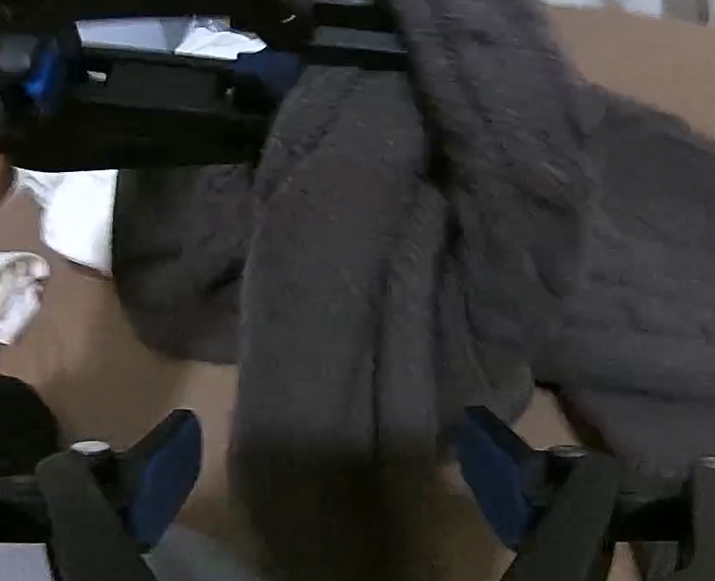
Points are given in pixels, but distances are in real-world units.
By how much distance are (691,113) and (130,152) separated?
1.304 ft

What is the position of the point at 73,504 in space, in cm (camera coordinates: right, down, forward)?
(-3.7, 2.8, 7.7)

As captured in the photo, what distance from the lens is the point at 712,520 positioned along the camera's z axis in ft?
0.236

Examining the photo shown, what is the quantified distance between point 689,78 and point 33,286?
568 millimetres

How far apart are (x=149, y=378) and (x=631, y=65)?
0.454 meters

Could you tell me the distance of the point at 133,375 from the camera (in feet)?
1.284

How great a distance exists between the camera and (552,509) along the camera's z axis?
8.0 cm

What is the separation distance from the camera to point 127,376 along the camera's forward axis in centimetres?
39.4

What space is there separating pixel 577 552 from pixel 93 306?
45.0 cm

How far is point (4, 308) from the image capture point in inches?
19.17

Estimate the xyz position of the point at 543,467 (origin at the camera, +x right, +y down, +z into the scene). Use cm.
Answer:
(3.0, 2.8, 9.9)

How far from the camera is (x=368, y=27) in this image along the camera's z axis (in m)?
0.158

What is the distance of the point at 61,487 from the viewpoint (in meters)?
0.081

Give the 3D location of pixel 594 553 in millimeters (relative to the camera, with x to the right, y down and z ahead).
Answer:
(28, 31, 69)

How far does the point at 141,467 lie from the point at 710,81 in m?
0.509

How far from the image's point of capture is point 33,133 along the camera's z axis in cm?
17.3

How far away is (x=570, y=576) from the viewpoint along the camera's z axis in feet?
0.210
